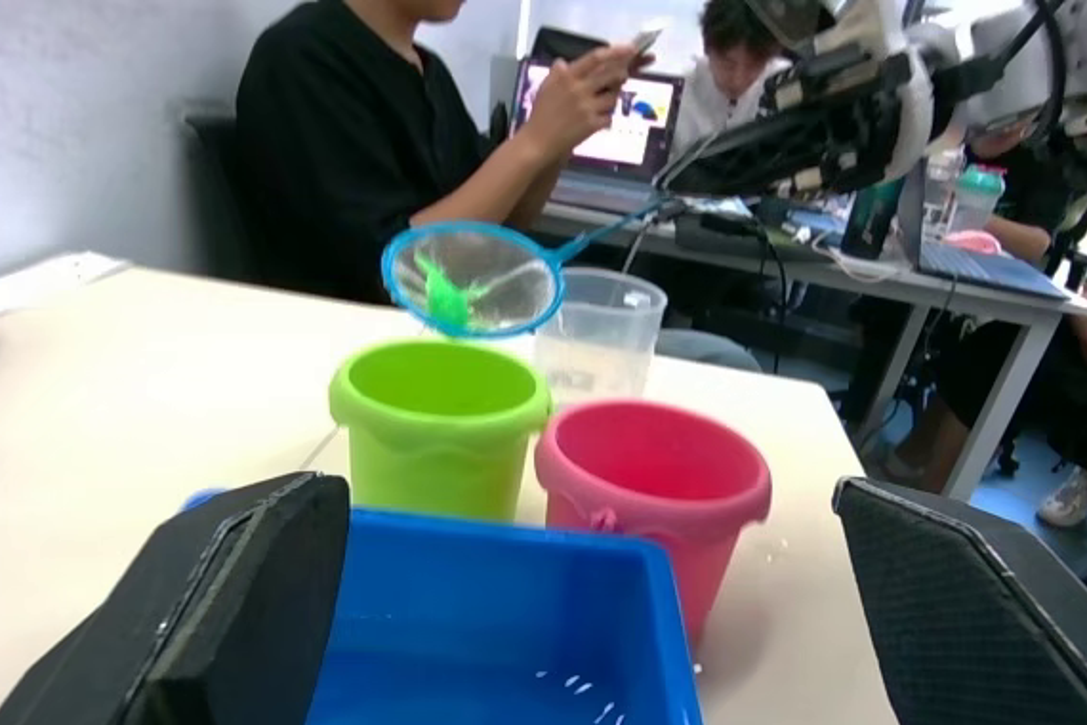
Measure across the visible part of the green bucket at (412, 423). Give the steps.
Real size ≈ 9.3 cm
Endpoints: (333, 415), (528, 437)
Apparent size = √((528 − 333)² + (437 − 415)²) = 196 px
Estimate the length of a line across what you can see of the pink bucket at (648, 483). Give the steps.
Real size ≈ 10.6 cm
Endpoints: (561, 412), (732, 551)
Apparent size = √((732 − 561)² + (551 − 412)²) = 220 px
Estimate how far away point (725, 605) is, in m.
0.401
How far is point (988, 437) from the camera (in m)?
1.256
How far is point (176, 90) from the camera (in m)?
0.870
